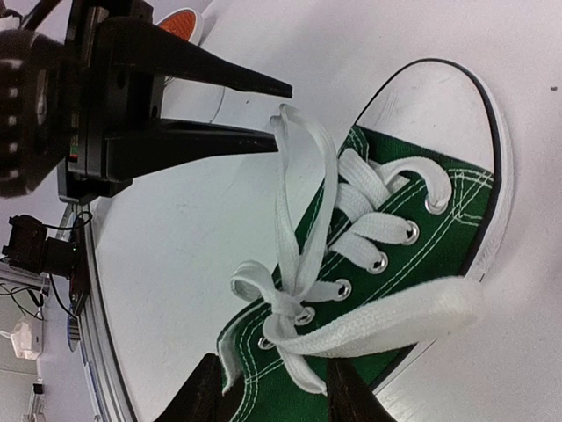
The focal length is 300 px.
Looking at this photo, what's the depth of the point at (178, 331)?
24.4 cm

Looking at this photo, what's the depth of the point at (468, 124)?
10.3 cm

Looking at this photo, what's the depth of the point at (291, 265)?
10.6 cm

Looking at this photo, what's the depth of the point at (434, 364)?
11.8 cm

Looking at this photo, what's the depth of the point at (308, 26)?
25.5 cm

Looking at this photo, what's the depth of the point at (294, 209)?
20.1 cm

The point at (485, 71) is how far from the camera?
13.7 cm

